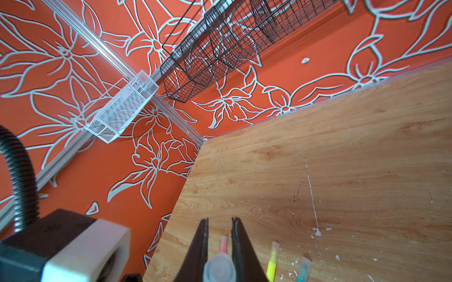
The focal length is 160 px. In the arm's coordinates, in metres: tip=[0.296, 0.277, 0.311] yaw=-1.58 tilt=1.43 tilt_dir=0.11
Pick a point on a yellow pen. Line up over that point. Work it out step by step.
Yellow pen: pixel (275, 245)
Where the gripper would land: below the image
Error right in the image ≈ -0.097 m
Error up in the image ≈ 0.099 m
Image right, in the arm's axes = (cos(yaw), sin(yaw)) = (cos(-1.58), sin(-1.58)) = (-0.009, -1.000)
Image up, in the arm's axes = (-sin(yaw), cos(yaw)) = (1.000, -0.009)
Move = error right × image right + error up × image up = -0.097 × (-0.009, -1.000) + 0.099 × (1.000, -0.009) = (0.100, 0.096) m
Target = tip + move = (0.296, 0.277) + (0.100, 0.096) = (0.396, 0.373) m
Length of the move = √(0.100² + 0.096²) = 0.139 m
Lined up already (within 0.02 m)? 0.139 ≥ 0.02, so no
